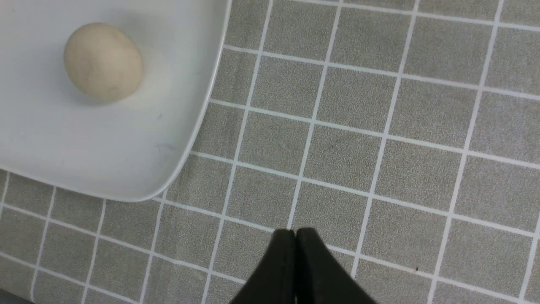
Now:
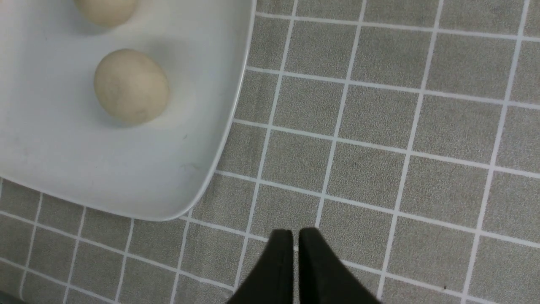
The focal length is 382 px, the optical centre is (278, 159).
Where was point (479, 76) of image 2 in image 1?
[455, 61]
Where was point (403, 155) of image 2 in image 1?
[379, 139]
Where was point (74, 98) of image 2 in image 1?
[42, 74]
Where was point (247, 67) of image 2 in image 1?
[225, 46]
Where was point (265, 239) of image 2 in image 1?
[241, 222]
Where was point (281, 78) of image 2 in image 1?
[260, 58]
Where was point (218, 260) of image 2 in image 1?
[193, 242]
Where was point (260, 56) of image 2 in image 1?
[238, 35]
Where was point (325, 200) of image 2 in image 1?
[302, 182]
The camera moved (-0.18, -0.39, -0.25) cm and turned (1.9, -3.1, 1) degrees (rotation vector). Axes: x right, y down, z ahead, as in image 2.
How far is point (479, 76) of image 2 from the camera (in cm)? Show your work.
In image 1: (455, 61)
Lens distortion: small
With the camera's turn undone = (455, 61) rotated by (-1.9, 3.1, -1) degrees = (478, 69)
Parallax in y = 69 − 76 = -7 px, too small to triangulate
Depth ≈ 24.3 cm
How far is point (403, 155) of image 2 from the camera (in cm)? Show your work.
In image 1: (379, 139)
Lens distortion: small
With the camera's turn undone = (379, 139) rotated by (-1.9, 3.1, -1) degrees = (401, 150)
Parallax in y = 150 − 155 = -5 px, too small to triangulate
Depth ≈ 25.3 cm
